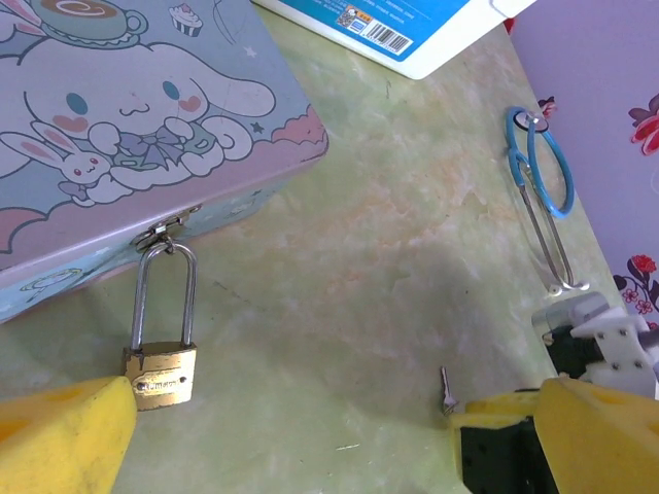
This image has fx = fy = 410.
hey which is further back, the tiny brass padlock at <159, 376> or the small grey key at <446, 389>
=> the small grey key
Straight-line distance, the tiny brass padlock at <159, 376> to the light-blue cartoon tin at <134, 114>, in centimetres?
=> 10.6 centimeters
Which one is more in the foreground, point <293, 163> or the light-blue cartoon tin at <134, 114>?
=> the light-blue cartoon tin at <134, 114>
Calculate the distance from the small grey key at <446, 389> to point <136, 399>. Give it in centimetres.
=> 21.0 centimeters
